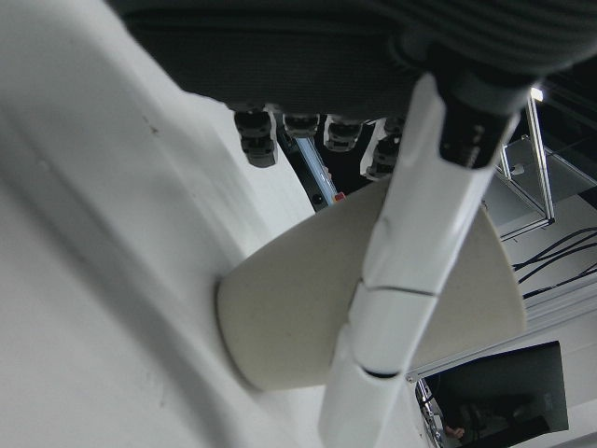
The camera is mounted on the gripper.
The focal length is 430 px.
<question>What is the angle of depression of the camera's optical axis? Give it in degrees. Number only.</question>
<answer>10</answer>
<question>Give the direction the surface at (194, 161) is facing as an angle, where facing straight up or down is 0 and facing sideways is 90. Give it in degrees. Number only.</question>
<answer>0</answer>
